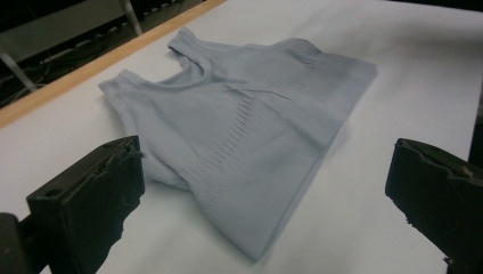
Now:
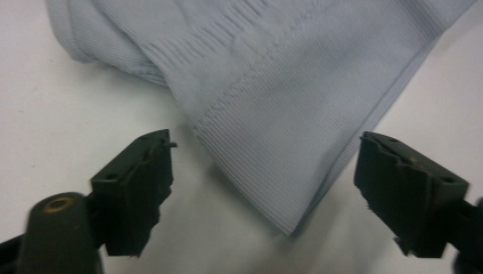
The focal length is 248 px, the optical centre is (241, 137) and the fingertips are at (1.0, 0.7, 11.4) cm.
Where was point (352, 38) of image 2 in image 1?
[280, 156]
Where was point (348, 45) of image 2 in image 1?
[278, 159]
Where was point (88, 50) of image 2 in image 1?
[148, 175]
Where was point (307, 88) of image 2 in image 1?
[260, 183]
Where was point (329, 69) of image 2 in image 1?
[271, 172]
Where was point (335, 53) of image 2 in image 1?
[272, 164]
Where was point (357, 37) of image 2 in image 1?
[282, 155]
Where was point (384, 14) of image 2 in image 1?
[295, 143]
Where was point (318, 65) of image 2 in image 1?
[265, 171]
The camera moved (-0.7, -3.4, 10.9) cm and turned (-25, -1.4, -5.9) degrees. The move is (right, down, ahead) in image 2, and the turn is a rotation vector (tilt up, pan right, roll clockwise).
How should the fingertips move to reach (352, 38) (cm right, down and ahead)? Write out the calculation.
Same point in image 1: (280, 156)
Lens distortion: small
With the camera's turn undone = (280, 156) rotated by (25, 1.4, 5.9) degrees = (293, 48)
Parallax in x = 293 - 352 = -59 px
Pixels from centre = 293 - 241 = 52 px
Depth = (focal length * move right - pixels from centre * move ahead) / parallax = (248 * (-0.7) - 52 * 10.9) / (-59) = (-173.6 - 566.8) / (-59) = -740.4 / (-59) = 12.5 cm
Right of the camera = (x - centre x) * depth / focal length = (352 - 241) * 12.5 / 248 = 5.6 cm
Down from the camera = (y - centre y) * depth / focal length = (38 - 137) * 12.5 / 248 = -5.0 cm
Offset = (right, down, depth) - fingertips = (5.6, -5.0, 12.5) - (1.0, 0.7, 11.4) = (4.6, -5.7, 1.1) cm
Would the fingertips close on that exact spot? no
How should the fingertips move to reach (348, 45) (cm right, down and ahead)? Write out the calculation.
Same point in image 1: (278, 159)
Lens distortion: small
With the camera's turn undone = (278, 159) rotated by (25, 1.4, 5.9) degrees = (290, 52)
Parallax in x = 290 - 348 = -58 px
Pixels from centre = 290 - 241 = 49 px
Depth = (focal length * move right - pixels from centre * move ahead) / parallax = (248 * (-0.7) - 49 * 10.9) / (-58) = (-173.6 - 534.1) / (-58) = -707.7 / (-58) = 12.2 cm
Right of the camera = (x - centre x) * depth / focal length = (348 - 241) * 12.2 / 248 = 5.3 cm
Down from the camera = (y - centre y) * depth / focal length = (45 - 137) * 12.2 / 248 = -4.5 cm
Offset = (right, down, depth) - fingertips = (5.3, -4.5, 12.2) - (1.0, 0.7, 11.4) = (4.3, -5.2, 0.8) cm
Would the fingertips close on that exact spot? no
